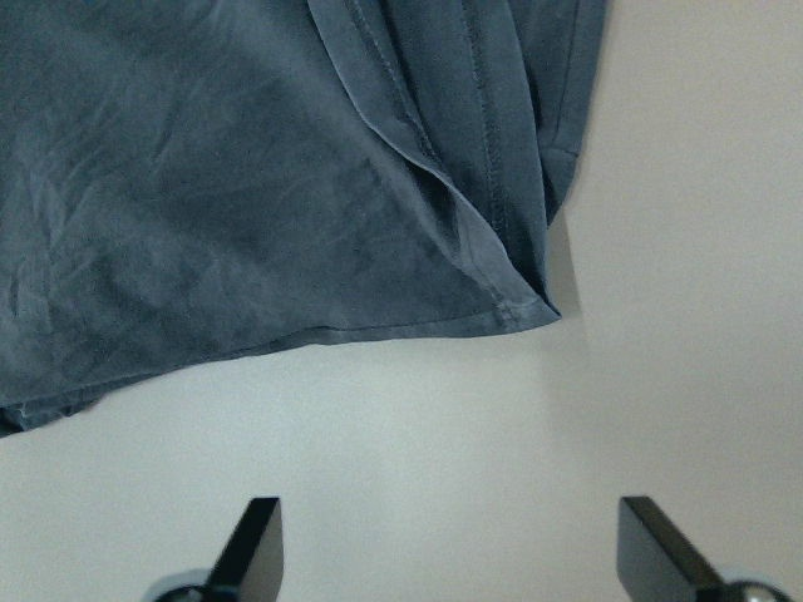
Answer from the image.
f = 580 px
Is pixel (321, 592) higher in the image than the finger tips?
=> no
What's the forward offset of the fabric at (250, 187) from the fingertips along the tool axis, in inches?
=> roughly 5.3 inches
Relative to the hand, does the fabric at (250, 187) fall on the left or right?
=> left
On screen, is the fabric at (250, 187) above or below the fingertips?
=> above
